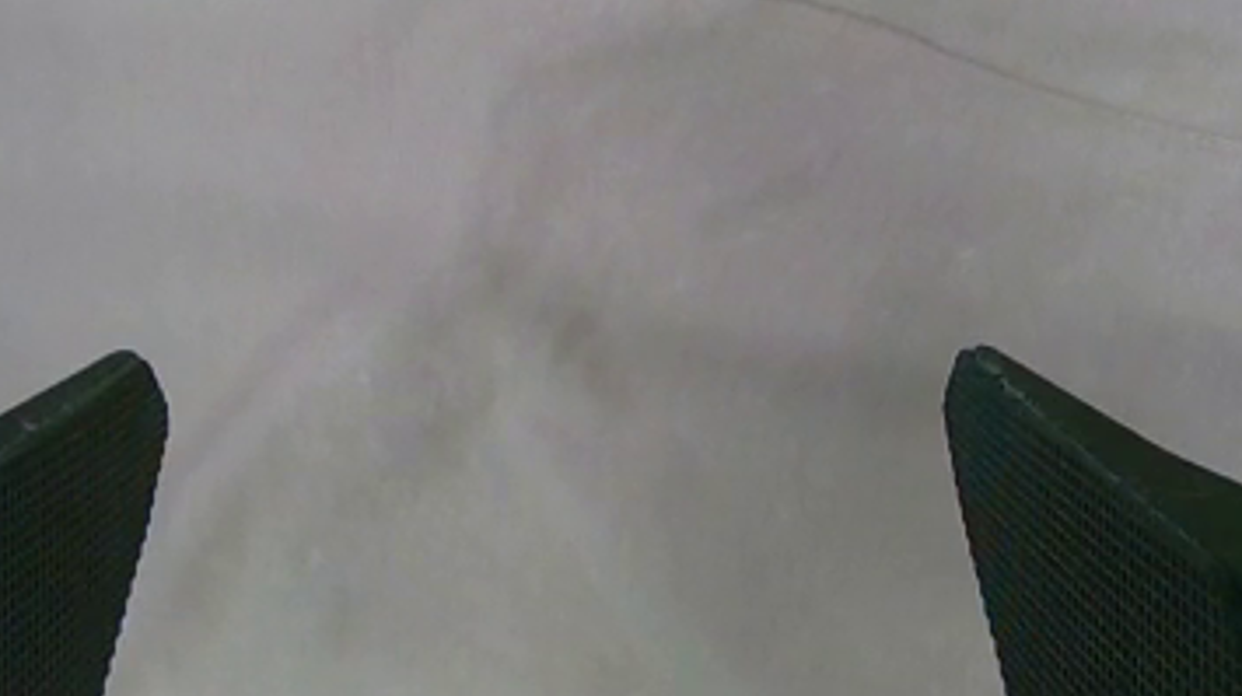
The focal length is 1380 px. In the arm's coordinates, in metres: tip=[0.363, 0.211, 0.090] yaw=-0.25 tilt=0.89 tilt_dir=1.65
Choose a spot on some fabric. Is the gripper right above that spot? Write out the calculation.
Fabric: pixel (547, 173)
Where the gripper would land: (736, 300)
Offset right in the image ≈ -0.032 m
Offset up in the image ≈ 0.020 m
Image right, in the arm's axes = (cos(yaw), sin(yaw)) = (cos(-0.25), sin(-0.25)) = (0.969, -0.247)
Image up, in the arm's axes = (-sin(yaw), cos(yaw)) = (0.247, 0.969)
Move = offset right × image right + offset up × image up = -0.032 × (0.969, -0.247) + 0.020 × (0.247, 0.969) = (-0.026, 0.027) m
Goal = tip + move = (0.363, 0.211) + (-0.026, 0.027) = (0.337, 0.238) m
Length of the move = √((-0.026)² + 0.027²) = 0.037 m
Lined up (within 0.02 m)? 0.037 ≥ 0.02, so no
